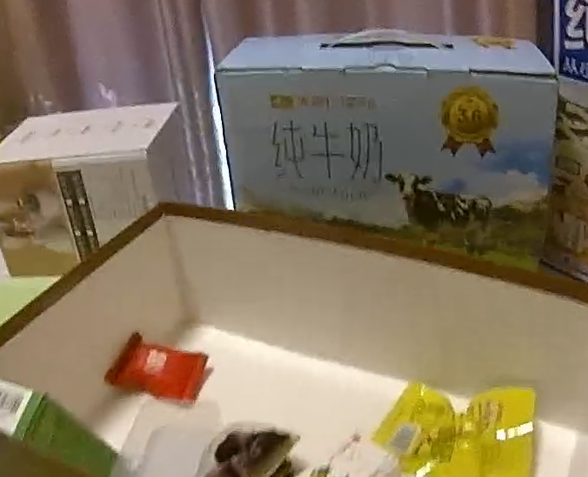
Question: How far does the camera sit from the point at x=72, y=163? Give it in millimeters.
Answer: 566 mm.

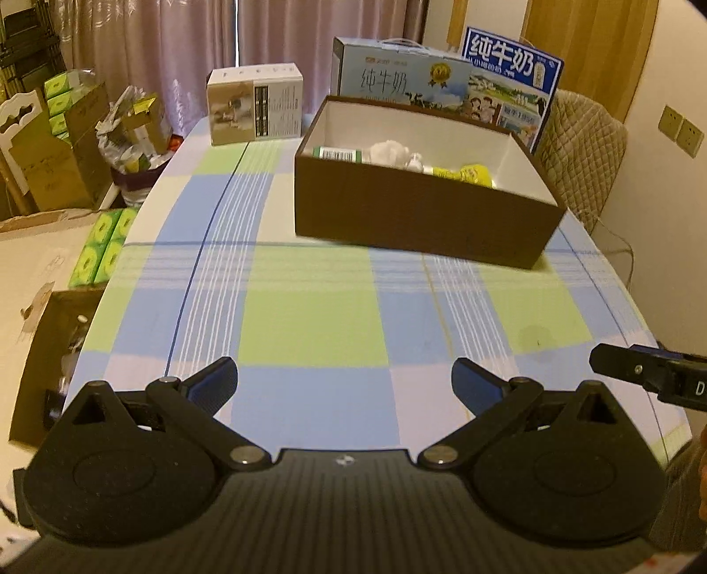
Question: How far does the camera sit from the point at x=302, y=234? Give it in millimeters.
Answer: 421 mm.

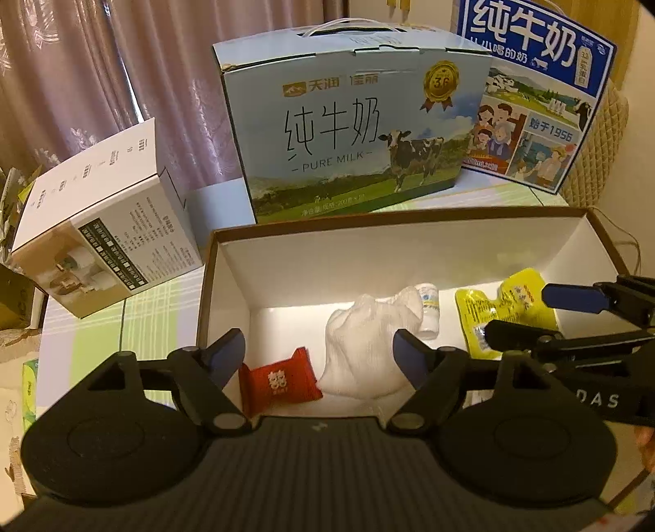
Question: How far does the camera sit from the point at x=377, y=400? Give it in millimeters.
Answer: 234 mm.

